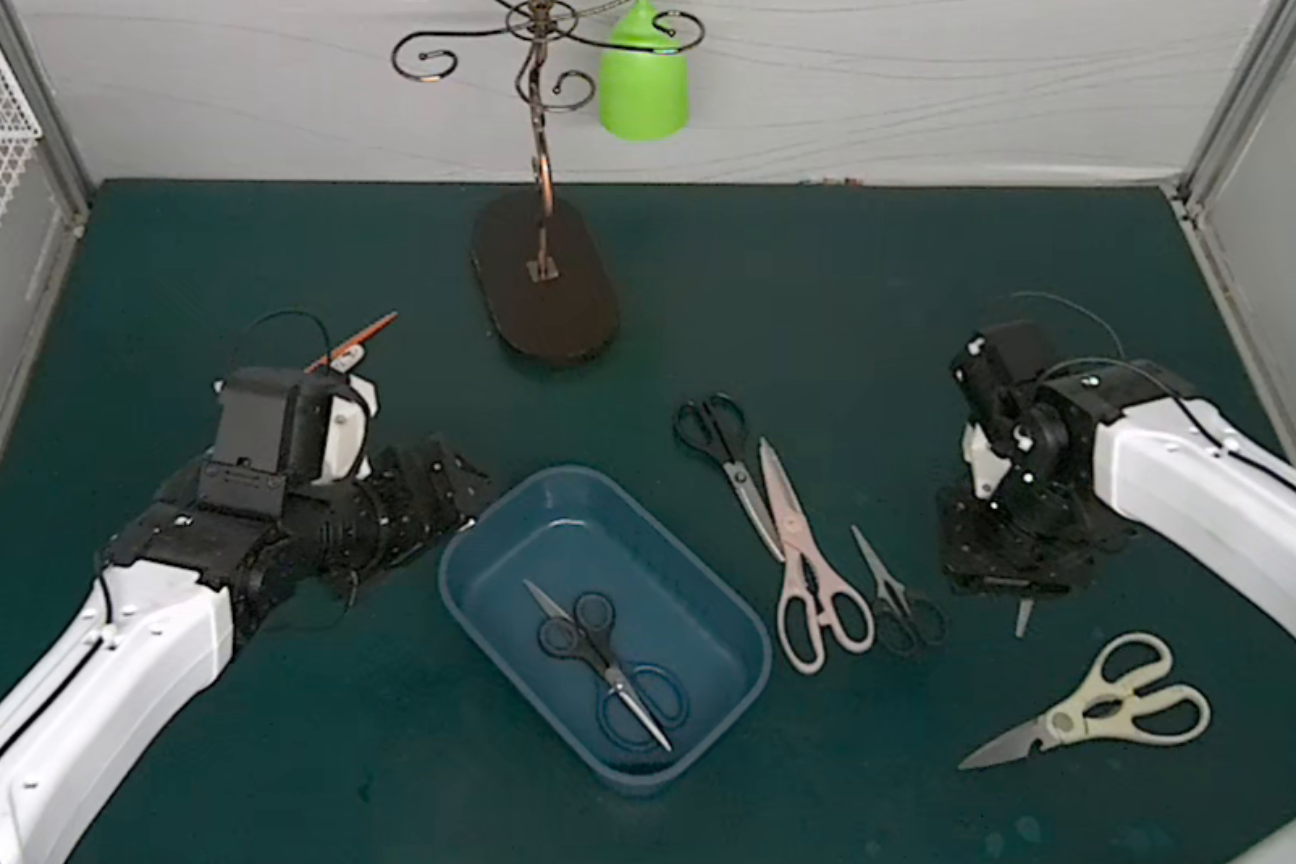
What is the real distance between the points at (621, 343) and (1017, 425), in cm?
49.9
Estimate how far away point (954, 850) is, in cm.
82.7
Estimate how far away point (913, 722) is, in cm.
90.9
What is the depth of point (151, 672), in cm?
53.4
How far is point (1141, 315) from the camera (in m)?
1.133
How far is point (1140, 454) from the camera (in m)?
0.615
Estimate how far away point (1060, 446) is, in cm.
66.3
